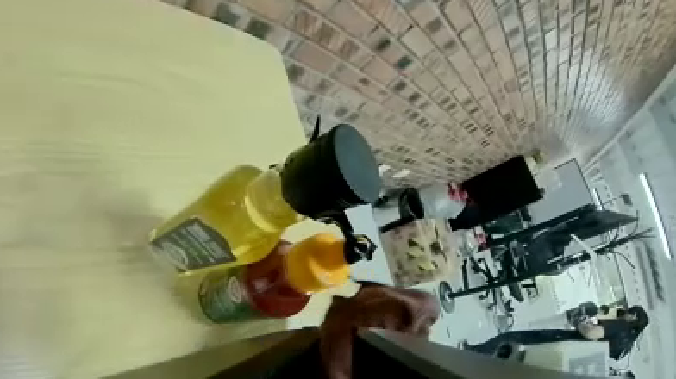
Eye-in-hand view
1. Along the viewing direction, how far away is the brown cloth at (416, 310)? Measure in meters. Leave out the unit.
0.186
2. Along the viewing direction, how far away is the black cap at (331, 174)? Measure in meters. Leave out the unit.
0.089
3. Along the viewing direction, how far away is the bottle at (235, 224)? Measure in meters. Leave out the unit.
0.128
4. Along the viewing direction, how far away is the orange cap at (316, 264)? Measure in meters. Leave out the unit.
0.133
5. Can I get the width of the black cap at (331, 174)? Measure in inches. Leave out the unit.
1.5
